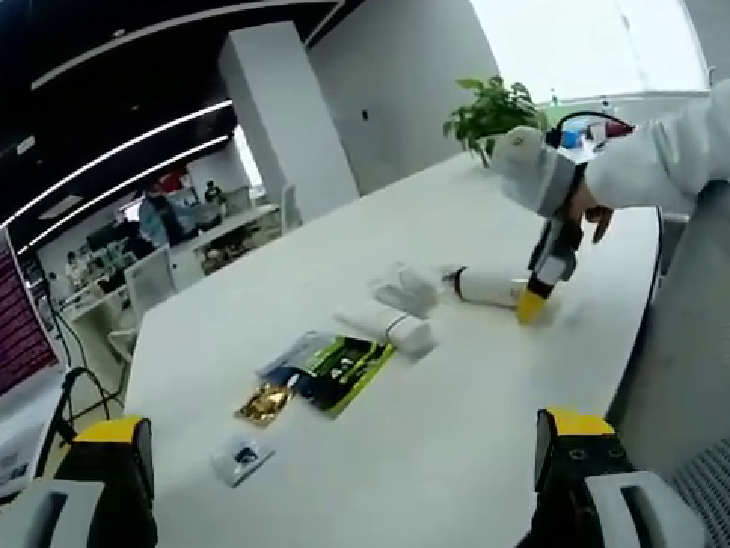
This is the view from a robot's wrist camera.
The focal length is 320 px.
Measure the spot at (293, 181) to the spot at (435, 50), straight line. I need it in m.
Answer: Straight line: 1.950 m.
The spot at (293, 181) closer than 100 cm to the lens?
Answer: No
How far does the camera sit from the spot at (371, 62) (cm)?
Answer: It's roughly 314.2 cm from the lens.
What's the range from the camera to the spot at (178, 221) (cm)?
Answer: 300.6 cm, roughly.
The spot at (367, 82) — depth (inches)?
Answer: Estimated at 132.3 in.
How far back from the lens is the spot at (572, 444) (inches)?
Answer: I'd estimate 2.8 in.
